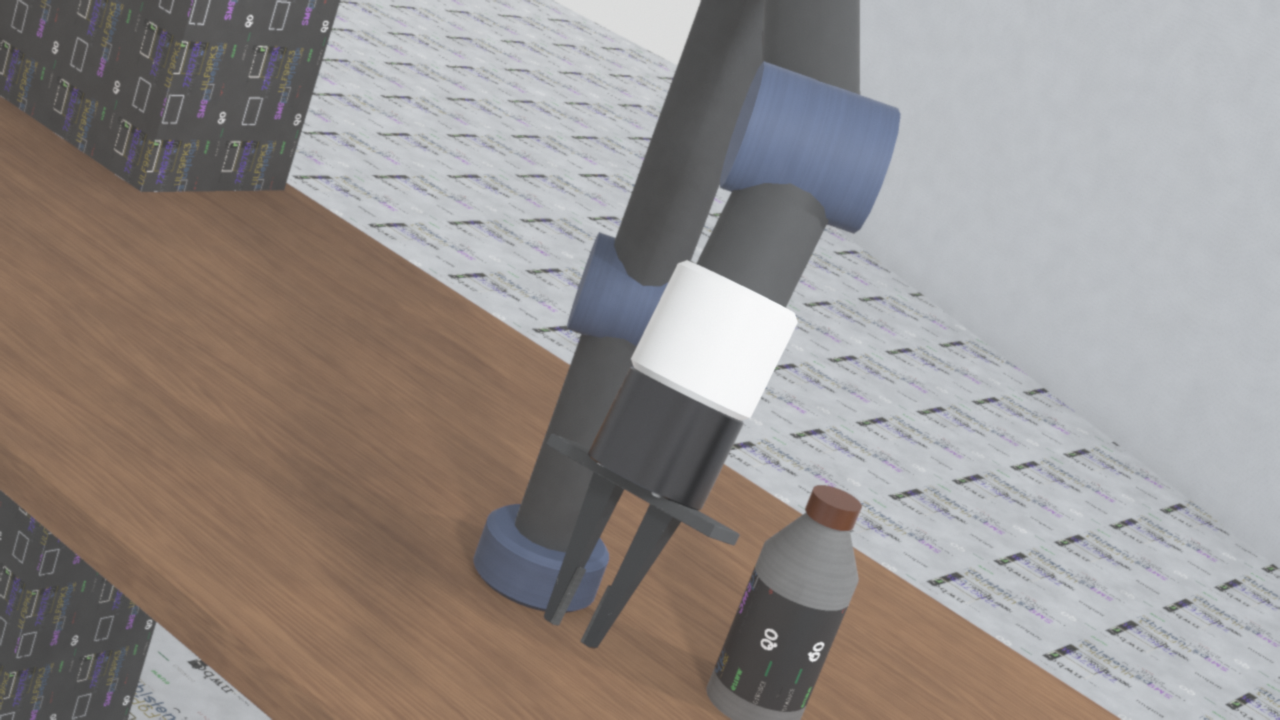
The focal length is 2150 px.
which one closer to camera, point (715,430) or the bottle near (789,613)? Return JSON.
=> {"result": "point (715,430)"}
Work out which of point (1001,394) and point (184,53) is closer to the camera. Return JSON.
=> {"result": "point (184,53)"}
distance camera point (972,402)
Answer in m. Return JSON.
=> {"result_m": 4.55}
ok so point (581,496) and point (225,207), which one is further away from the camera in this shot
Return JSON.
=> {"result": "point (225,207)"}
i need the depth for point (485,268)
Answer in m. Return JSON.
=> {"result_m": 4.29}
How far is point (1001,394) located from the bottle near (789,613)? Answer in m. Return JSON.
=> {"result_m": 3.53}
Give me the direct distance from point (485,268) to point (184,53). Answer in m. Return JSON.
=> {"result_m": 2.60}
